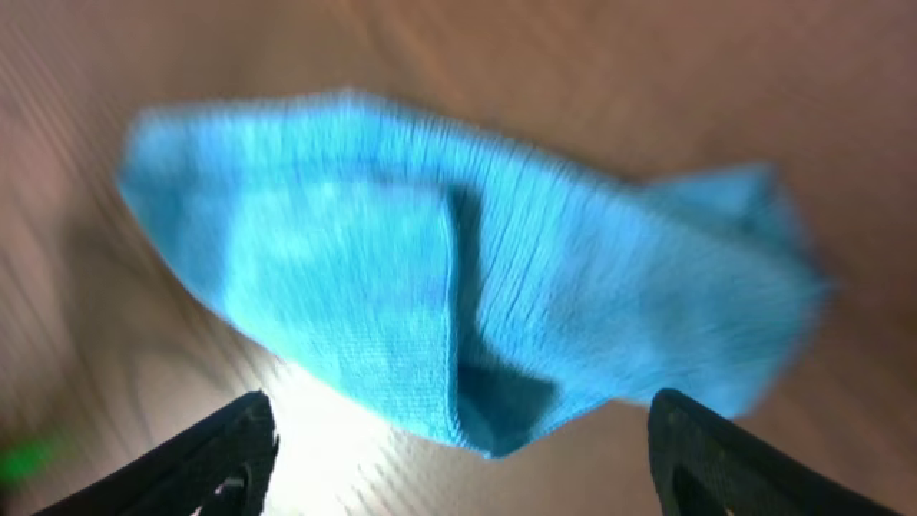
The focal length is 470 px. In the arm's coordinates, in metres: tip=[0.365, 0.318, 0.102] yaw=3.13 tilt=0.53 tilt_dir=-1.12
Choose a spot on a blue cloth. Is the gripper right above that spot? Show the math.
Blue cloth: pixel (497, 288)
Going straight down, the gripper lands at: (515, 352)
Offset right in the picture ~ -0.006 m
Offset up in the picture ~ 0.026 m
Picture right, in the arm's axes = (cos(yaw), sin(yaw)) = (cos(3.13), sin(3.13)) = (-1.000, 0.012)
Picture up, in the arm's axes = (-sin(yaw), cos(yaw)) = (-0.012, -1.000)
Move = offset right * picture right + offset up * picture up = -0.006 * (-1.000, 0.012) + 0.026 * (-0.012, -1.000) = (0.006, -0.026) m
Target = tip + move = (0.365, 0.318) + (0.006, -0.026) = (0.371, 0.292) m
Distance to move = sqrt(0.006**2 + (-0.026)**2) = 0.027 m
Lined up (within 0.02 m)? 0.027 >= 0.02, so no
